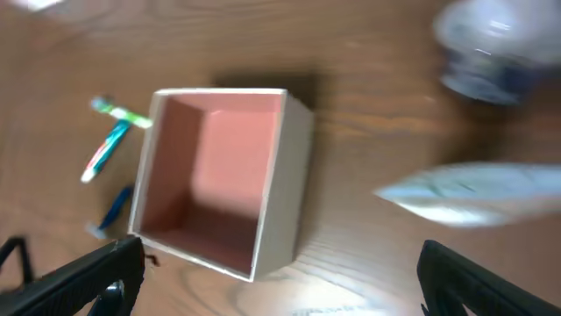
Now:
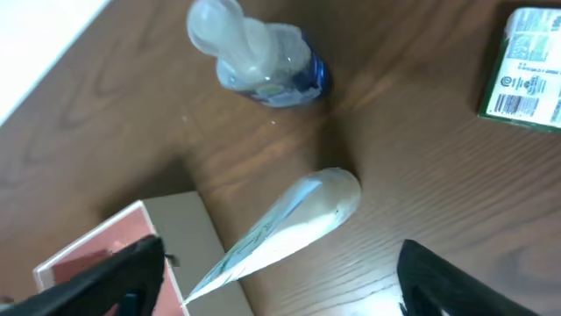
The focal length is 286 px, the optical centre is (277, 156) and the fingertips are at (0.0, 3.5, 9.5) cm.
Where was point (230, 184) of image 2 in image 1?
[349, 128]
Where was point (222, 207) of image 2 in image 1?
[328, 141]
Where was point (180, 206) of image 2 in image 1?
[300, 116]
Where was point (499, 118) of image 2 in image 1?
out of view
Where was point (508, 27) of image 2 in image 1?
out of view
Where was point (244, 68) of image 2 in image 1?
[488, 28]
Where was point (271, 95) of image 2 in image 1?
[470, 73]
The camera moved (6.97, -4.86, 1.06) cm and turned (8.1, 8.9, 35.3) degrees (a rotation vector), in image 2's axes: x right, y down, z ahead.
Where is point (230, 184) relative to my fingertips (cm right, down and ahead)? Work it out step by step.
Match in image 1: (349, 128)
Lens distortion: small
Corrected for the turn = (349, 128) rotated by (-8.1, -8.9, -35.3) degrees = (289, 144)
Parallax in x = 289 - 230 = 59 px
Pixels from centre = 289 - 277 = 12 px
Depth = (focal length * move right - pixels from centre * move ahead) / parallax = (286 * 6.97 - 12 * 1.06) / 59 = (1993.42 - 12.72) / 59 = 1980.7 / 59 = 33.6 cm
Right of the camera = (x - centre x) * depth / focal length = (230 - 277) * 33.6 / 286 = -5.5 cm
Down from the camera = (y - centre y) * depth / focal length = (184 - 156) * 33.6 / 286 = 3.3 cm
Offset = (right, down, depth) - fingertips = (-5.5, 3.3, 33.6) - (0.0, 3.5, 9.5) = (-5.5, -0.2, 24.1) cm
Would closing now pinch that exact spot? no
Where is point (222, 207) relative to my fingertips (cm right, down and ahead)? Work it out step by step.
Match in image 1: (328, 141)
Lens distortion: small
Corrected for the turn = (328, 141) rotated by (-8.1, -8.9, -35.3) degrees = (280, 166)
Parallax in x = 280 - 222 = 58 px
Pixels from centre = 280 - 277 = 3 px
Depth = (focal length * move right - pixels from centre * move ahead) / parallax = (286 * 6.97 - 3 * 1.06) / 58 = (1993.42 - 3.18) / 58 = 1990.24 / 58 = 34.3 cm
Right of the camera = (x - centre x) * depth / focal length = (222 - 277) * 34.3 / 286 = -6.6 cm
Down from the camera = (y - centre y) * depth / focal length = (207 - 156) * 34.3 / 286 = 6.1 cm
Offset = (right, down, depth) - fingertips = (-6.6, 6.1, 34.3) - (0.0, 3.5, 9.5) = (-6.6, 2.6, 24.8) cm
Would closing now pinch that exact spot? no
